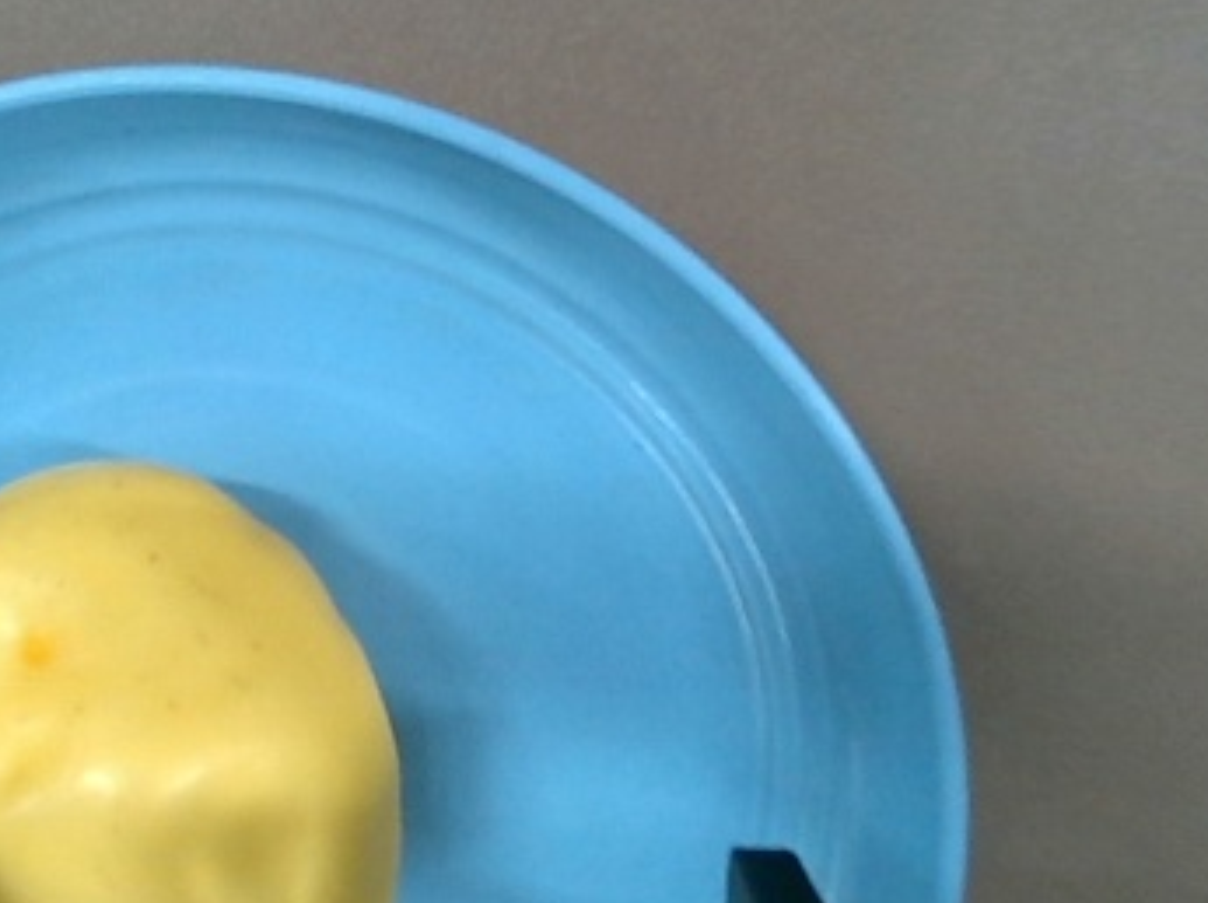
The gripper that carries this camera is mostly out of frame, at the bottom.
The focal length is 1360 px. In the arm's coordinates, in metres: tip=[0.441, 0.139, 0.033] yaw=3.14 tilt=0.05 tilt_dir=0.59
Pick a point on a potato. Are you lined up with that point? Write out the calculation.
Potato: at (152, 845)
Where the gripper would land: (339, 879)
Gap right in the image ≈ -0.019 m
Gap up in the image ≈ 0.011 m
Image right, in the arm's axes = (cos(yaw), sin(yaw)) = (cos(3.14), sin(3.14)) = (-1.000, 0.002)
Image up, in the arm's axes = (-sin(yaw), cos(yaw)) = (-0.002, -1.000)
Move = gap right × image right + gap up × image up = -0.019 × (-1.000, 0.002) + 0.011 × (-0.002, -1.000) = (0.019, -0.011) m
Target = tip + move = (0.441, 0.139) + (0.019, -0.011) = (0.460, 0.128) m
Distance to move = √(0.019² + (-0.011)²) = 0.022 m
Lined up (within 0.02 m)? 0.022 ≥ 0.02, so no
